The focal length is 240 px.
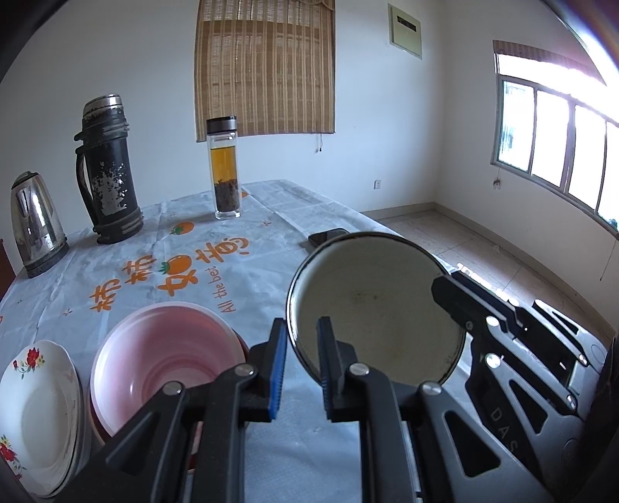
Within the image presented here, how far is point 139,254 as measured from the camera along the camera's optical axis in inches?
13.94

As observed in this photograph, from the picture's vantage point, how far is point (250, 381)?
0.237 feet

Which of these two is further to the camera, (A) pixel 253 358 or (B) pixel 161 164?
(B) pixel 161 164

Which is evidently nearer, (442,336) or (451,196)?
(442,336)

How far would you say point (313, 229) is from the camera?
430mm

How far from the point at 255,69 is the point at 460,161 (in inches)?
99.67

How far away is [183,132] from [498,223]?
3243 mm

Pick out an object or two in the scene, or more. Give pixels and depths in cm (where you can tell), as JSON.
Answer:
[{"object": "enamel bowl", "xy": [377, 310], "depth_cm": 15.7}, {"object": "pink bowl", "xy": [166, 356], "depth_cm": 15.2}, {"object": "flowered plate", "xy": [35, 399]}, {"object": "worktop", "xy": [217, 271], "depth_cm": 31.4}]

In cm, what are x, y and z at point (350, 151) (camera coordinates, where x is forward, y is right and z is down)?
(200.6, 45.1, -105.2)

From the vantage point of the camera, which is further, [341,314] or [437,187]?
[437,187]

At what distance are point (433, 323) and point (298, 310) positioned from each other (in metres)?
0.090

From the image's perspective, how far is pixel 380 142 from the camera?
2.079 m

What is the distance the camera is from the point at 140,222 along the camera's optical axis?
443 millimetres

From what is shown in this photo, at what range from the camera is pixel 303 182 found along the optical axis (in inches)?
77.80

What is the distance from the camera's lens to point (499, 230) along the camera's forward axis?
6.701ft

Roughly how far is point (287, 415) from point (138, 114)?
1.893 meters

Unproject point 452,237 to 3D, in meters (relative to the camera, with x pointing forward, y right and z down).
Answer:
(2.194, 1.623, -0.295)

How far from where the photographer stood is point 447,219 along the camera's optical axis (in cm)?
265.2
